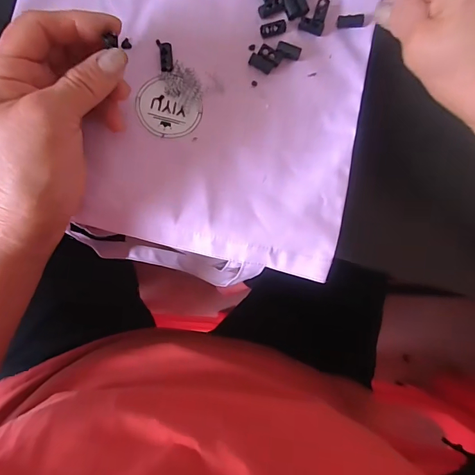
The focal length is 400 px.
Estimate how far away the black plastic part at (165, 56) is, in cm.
29.0
